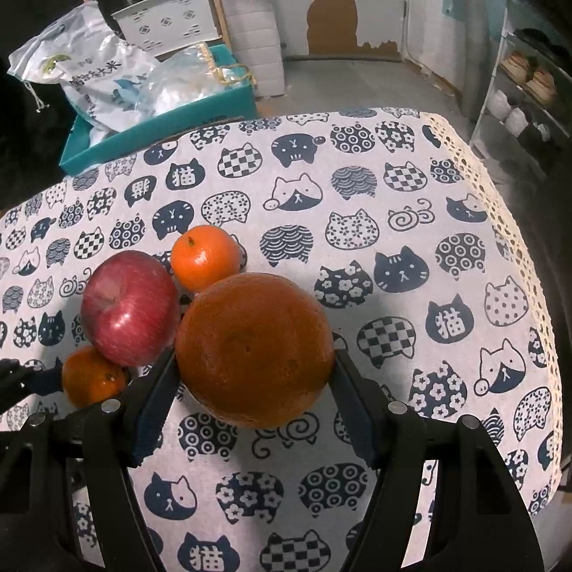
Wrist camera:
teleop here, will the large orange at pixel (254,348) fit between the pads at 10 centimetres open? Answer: Yes.
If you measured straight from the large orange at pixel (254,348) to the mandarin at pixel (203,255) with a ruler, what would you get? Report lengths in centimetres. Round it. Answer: roughly 9 centimetres
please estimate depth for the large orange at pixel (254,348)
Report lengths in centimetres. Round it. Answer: Somewhere near 9 centimetres.
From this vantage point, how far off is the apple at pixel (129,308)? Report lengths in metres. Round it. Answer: Maybe 0.14 metres.
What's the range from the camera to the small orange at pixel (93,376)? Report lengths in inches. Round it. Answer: The depth is 6 inches.
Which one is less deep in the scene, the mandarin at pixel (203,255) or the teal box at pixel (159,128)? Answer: The closer one is the mandarin.
